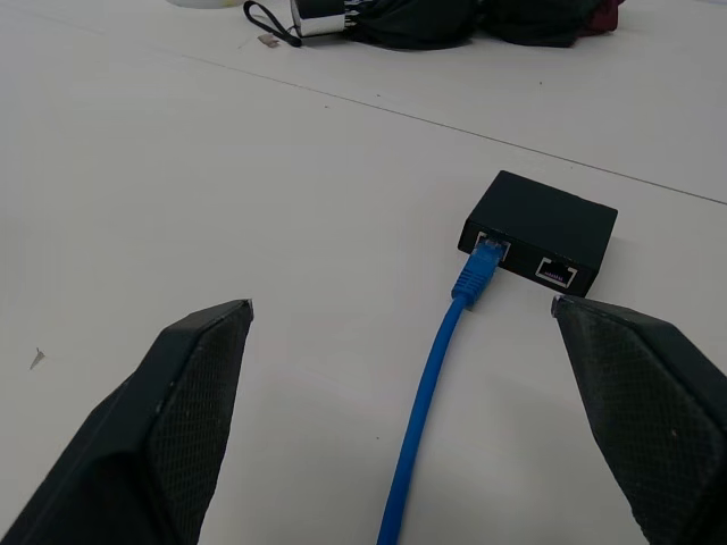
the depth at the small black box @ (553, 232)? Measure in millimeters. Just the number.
179
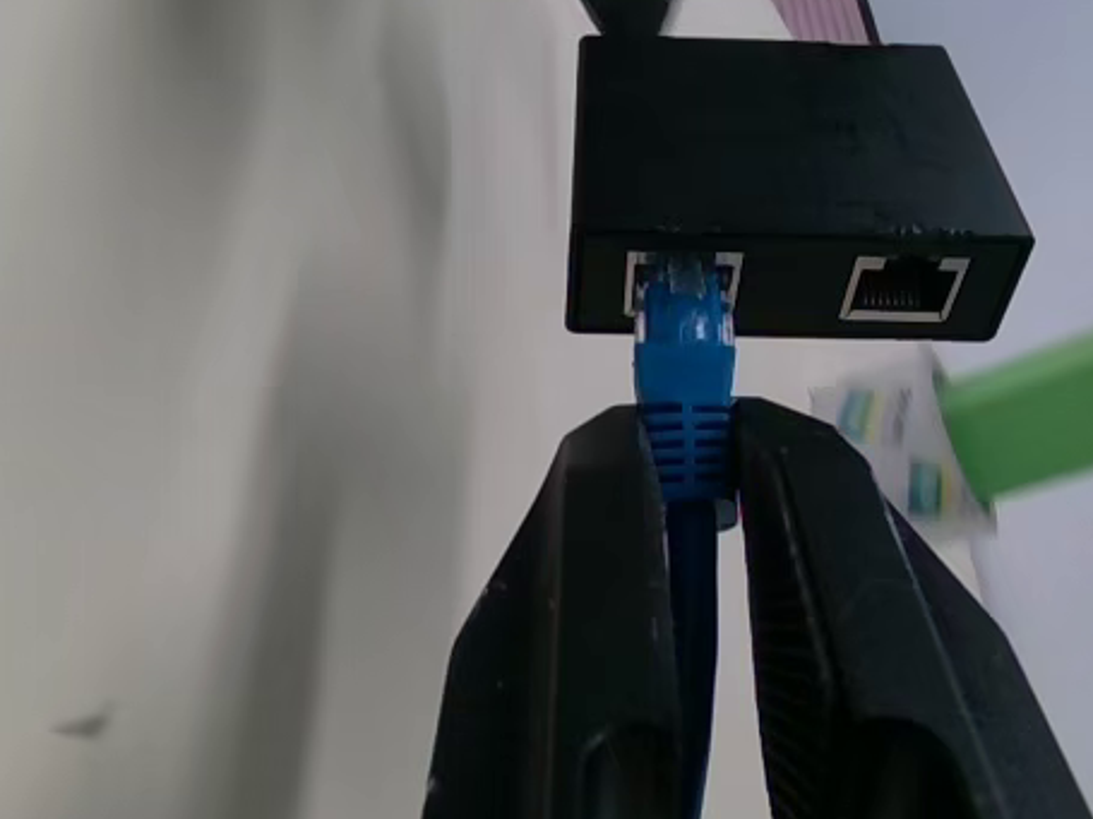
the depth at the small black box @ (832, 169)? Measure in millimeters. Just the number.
122
